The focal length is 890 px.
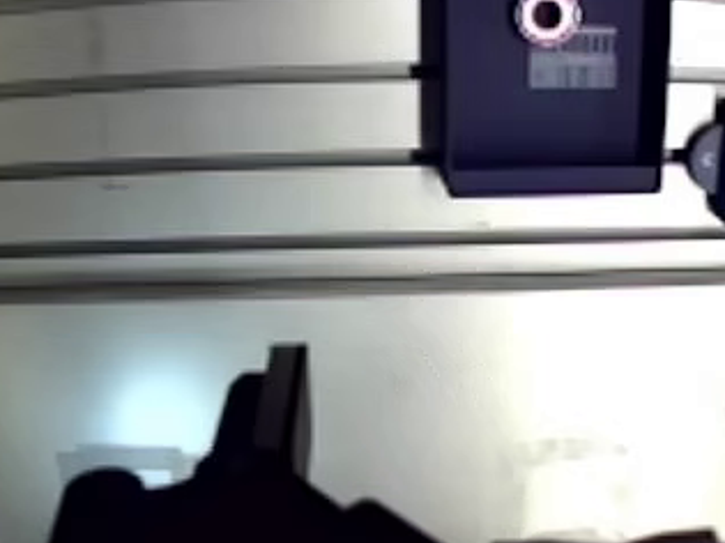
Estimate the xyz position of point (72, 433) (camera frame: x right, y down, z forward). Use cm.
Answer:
(-19.0, 10.6, 55.0)

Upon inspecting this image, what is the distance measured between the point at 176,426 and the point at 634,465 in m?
0.31

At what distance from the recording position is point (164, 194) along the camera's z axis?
0.51 m

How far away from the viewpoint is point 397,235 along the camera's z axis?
525mm

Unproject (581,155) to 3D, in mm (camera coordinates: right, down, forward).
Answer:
(126, -67, 498)

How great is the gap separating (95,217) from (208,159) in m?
0.08

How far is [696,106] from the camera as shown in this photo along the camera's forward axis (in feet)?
1.62

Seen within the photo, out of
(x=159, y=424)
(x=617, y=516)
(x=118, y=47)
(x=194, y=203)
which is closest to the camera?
(x=118, y=47)

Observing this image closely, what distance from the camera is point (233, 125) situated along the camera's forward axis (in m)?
0.49

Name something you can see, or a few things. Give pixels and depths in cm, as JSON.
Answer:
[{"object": "worktop", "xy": [136, 118], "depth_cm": 48.9}, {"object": "bearing", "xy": [555, 12], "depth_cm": 46.5}]

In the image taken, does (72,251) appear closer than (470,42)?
No

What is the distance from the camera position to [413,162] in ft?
1.66

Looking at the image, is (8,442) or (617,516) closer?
(8,442)

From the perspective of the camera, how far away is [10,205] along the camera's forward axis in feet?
1.66

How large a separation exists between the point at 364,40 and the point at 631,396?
28.5 cm

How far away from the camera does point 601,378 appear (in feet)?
1.81

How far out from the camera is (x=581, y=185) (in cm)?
48.2

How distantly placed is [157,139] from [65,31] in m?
0.08
